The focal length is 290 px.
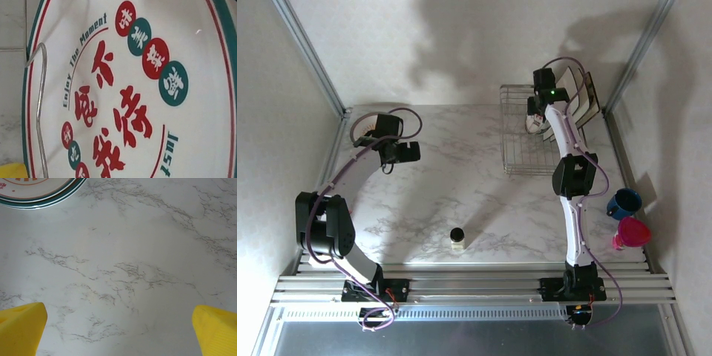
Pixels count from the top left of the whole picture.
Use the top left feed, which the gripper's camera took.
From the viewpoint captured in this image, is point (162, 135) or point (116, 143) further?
point (116, 143)

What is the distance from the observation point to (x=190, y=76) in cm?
9.6

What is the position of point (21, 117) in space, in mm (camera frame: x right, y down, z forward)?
(-76, 22, 229)

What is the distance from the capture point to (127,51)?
13.0cm

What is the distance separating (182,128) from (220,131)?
2.1 cm

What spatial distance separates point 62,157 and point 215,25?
134 mm

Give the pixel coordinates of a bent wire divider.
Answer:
(37, 131)

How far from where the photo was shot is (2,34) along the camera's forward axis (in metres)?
0.23

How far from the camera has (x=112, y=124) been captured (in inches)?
5.49

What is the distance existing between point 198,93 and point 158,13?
0.04 metres

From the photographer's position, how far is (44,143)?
0.20 m

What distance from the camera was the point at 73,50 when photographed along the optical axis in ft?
0.57

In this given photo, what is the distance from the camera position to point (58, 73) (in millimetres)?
189

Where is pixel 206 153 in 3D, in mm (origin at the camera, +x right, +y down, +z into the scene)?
(27, 19, 89)

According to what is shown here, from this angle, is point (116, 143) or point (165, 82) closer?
point (165, 82)

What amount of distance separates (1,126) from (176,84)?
0.549ft

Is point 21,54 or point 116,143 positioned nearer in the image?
point 116,143

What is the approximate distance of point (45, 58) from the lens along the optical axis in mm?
192
